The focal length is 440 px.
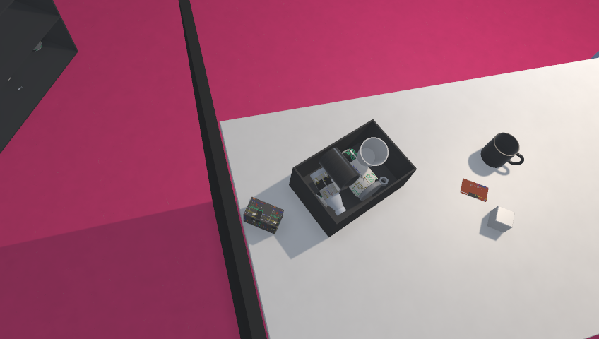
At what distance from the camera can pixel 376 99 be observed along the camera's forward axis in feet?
4.95

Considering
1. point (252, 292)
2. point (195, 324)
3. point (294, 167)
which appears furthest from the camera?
point (195, 324)

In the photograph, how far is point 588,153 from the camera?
4.958ft

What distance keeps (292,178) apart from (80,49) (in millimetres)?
1633

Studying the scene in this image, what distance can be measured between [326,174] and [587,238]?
85.0cm

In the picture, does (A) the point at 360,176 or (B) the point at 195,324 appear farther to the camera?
(B) the point at 195,324

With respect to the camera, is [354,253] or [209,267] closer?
[354,253]

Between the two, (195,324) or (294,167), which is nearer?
(294,167)

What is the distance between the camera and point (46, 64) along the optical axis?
7.224 feet

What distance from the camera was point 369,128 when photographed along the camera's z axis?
4.458 feet

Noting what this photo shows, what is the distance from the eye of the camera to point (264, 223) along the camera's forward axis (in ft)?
3.97

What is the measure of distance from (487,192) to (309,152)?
0.58 metres

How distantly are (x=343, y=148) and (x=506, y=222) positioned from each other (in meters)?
0.53

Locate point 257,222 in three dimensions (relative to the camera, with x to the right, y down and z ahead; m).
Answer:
(-0.117, 0.149, 1.226)

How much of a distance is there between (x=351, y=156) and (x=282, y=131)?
250 millimetres

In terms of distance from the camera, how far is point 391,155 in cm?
133.1

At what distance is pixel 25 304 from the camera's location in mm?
1720

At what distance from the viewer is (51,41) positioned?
2252 mm

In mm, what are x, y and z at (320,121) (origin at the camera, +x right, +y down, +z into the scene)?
(68, -157, 1442)

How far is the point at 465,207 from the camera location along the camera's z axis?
4.478ft

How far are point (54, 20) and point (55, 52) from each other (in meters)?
0.26

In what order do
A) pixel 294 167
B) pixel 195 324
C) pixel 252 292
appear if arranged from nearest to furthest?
pixel 252 292 < pixel 294 167 < pixel 195 324

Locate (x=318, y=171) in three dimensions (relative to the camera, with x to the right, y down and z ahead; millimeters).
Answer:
(55, 5, 1246)
